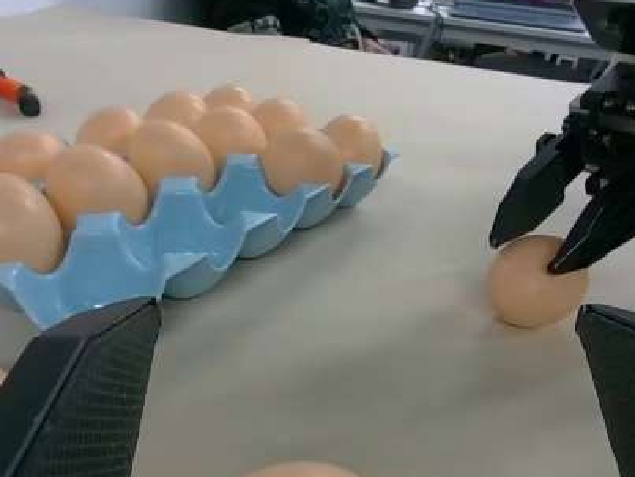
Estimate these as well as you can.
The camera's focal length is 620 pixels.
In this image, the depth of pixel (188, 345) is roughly 0.254 meters.
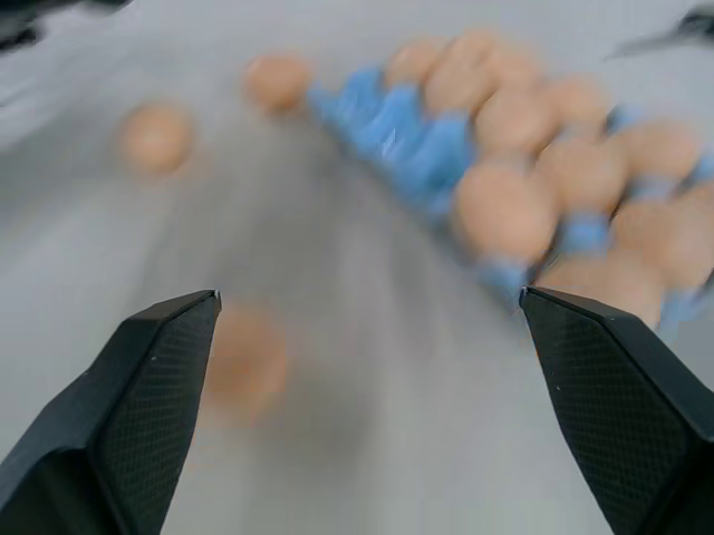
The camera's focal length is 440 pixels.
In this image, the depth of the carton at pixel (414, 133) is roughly 0.260 meters.
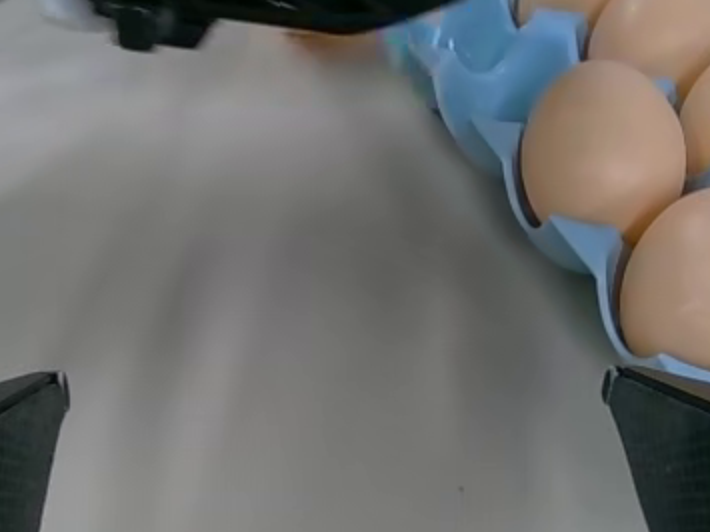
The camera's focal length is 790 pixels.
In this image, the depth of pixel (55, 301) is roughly 0.229 meters.
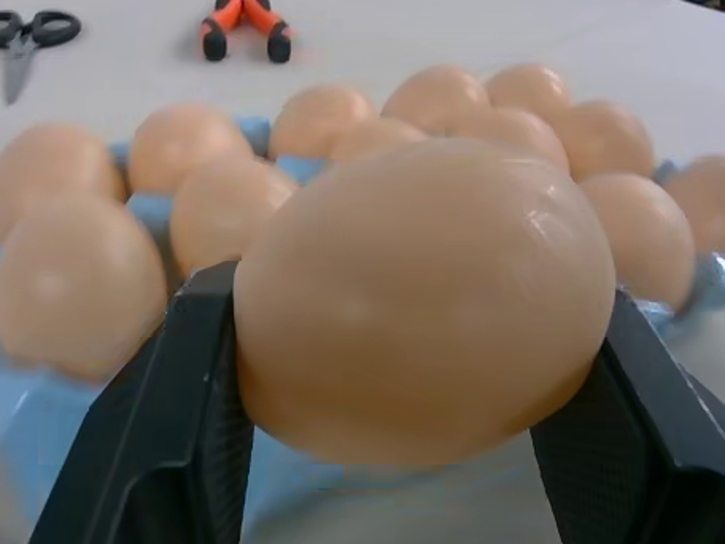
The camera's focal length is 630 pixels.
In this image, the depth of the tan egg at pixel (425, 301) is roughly 0.067 meters.
